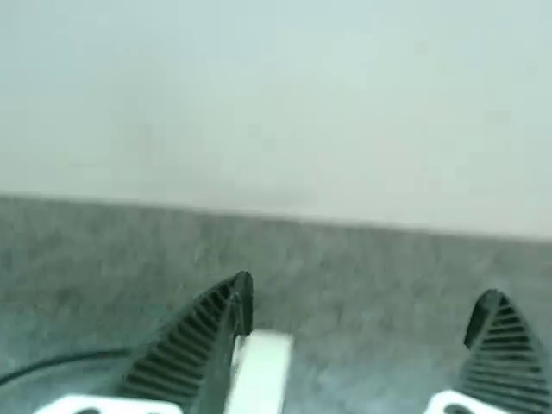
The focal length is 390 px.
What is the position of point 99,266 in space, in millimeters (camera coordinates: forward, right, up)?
(235, -112, -36)

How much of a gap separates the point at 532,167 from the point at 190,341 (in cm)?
22.8

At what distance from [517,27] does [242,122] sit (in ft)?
0.46

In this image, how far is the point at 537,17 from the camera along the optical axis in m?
0.18

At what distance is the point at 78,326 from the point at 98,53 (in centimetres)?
14.1

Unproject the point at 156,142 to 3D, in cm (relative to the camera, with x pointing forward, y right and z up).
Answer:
(21.9, -7.3, 3.7)

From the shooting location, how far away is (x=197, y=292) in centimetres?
22.6

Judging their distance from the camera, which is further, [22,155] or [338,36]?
[22,155]

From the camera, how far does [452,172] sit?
9.29 inches

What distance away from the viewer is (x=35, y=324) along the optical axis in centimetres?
20.8

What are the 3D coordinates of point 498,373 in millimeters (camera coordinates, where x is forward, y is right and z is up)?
(82, 45, -35)

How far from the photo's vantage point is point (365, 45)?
0.605ft

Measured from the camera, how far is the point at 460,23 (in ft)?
0.58

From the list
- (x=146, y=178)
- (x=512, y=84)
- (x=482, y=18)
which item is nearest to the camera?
(x=482, y=18)

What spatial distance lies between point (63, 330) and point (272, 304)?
11.2cm

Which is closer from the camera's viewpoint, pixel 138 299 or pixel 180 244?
pixel 138 299

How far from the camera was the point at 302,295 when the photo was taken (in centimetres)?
22.9

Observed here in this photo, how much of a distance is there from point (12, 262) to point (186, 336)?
19.7 centimetres

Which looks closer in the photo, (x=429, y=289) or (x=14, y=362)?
(x=14, y=362)

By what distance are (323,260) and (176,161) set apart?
0.356ft

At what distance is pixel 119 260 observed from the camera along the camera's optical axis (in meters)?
0.24

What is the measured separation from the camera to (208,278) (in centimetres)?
23.3

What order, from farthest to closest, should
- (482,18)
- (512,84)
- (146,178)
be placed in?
1. (146,178)
2. (512,84)
3. (482,18)
